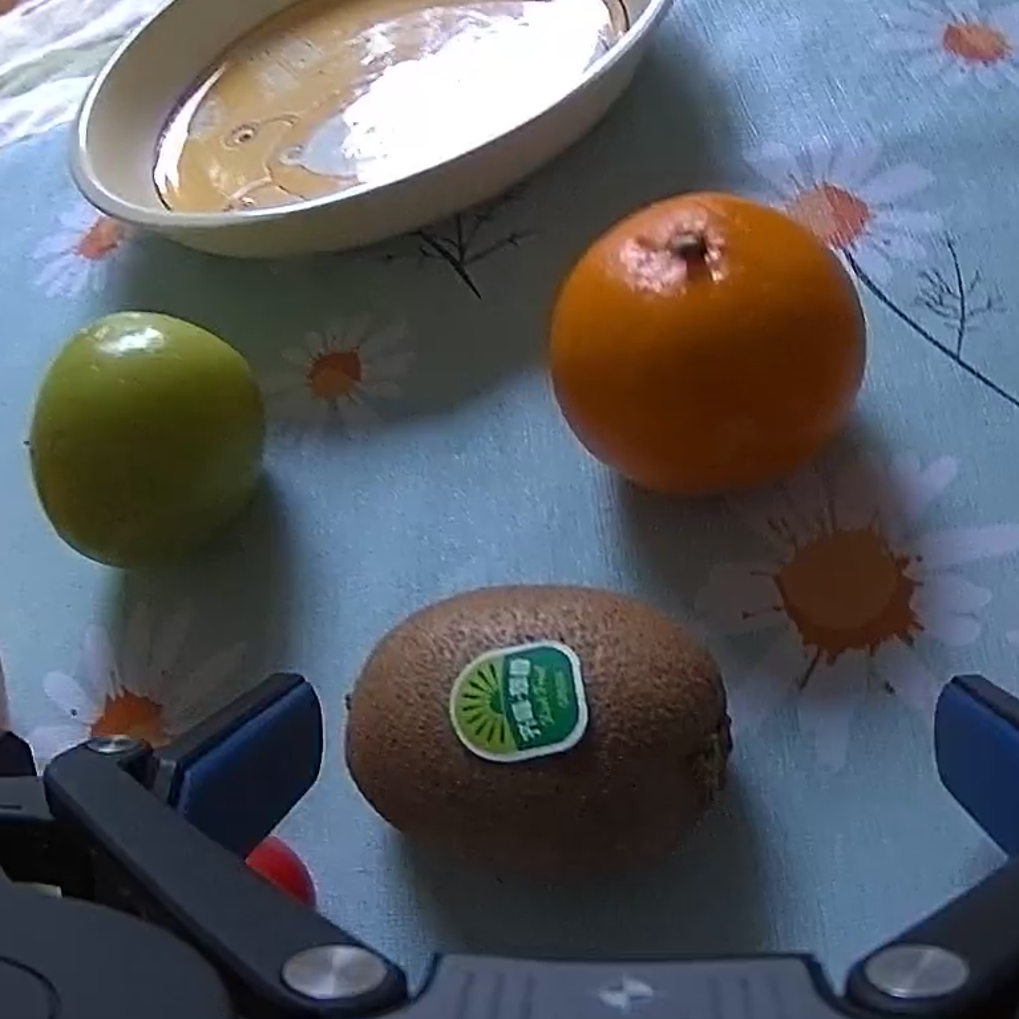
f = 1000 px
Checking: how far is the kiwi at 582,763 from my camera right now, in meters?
0.139 m
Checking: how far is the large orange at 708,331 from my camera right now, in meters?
0.169 m
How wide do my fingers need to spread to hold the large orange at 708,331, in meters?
0.058 m
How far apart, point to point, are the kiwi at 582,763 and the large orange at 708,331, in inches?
3.0 in
